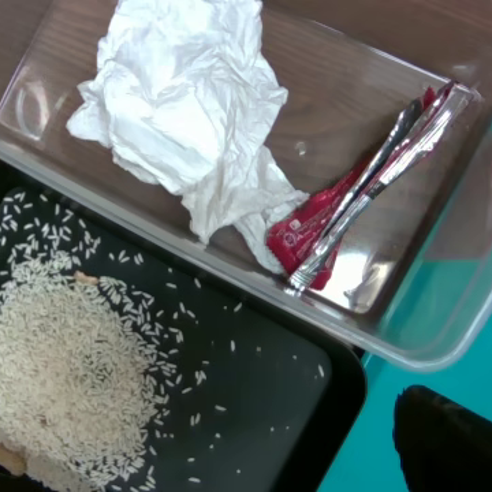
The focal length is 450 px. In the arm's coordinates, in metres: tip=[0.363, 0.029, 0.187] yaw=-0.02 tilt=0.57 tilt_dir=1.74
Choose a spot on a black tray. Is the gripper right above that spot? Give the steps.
Black tray: at (295, 402)
Where the gripper would land: (219, 329)
Gap right in the picture ≈ 0.048 m
Gap up in the picture ≈ -0.044 m
Picture right, in the arm's axes = (cos(yaw), sin(yaw)) = (cos(-0.02), sin(-0.02)) = (1.000, -0.020)
Picture up, in the arm's axes = (-sin(yaw), cos(yaw)) = (0.020, 1.000)
Move = gap right × picture right + gap up × picture up = 0.048 × (1.000, -0.020) + (-0.044) × (0.020, 1.000) = (0.047, -0.045) m
Target = tip + move = (0.363, 0.029) + (0.047, -0.045) = (0.410, -0.016) m
Distance to move = √(0.047² + (-0.045)²) = 0.065 m
Lined up (within 0.02 m)? 0.065 ≥ 0.02, so no
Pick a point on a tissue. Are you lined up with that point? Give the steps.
Tissue: at (182, 96)
Where the gripper would land: (219, 329)
Gap right in the picture ≈ -0.022 m
Gap up in the picture ≈ 0.142 m
Picture right, in the arm's axes = (cos(yaw), sin(yaw)) = (cos(-0.02), sin(-0.02)) = (1.000, -0.020)
Picture up, in the arm's axes = (-sin(yaw), cos(yaw)) = (0.020, 1.000)
Move = gap right × picture right + gap up × picture up = -0.022 × (1.000, -0.020) + 0.142 × (0.020, 1.000) = (-0.019, 0.142) m
Target = tip + move = (0.363, 0.029) + (-0.019, 0.142) = (0.344, 0.171) m
Distance to move = √((-0.019)² + 0.142²) = 0.143 m
Lined up (within 0.02 m)? 0.143 ≥ 0.02, so no
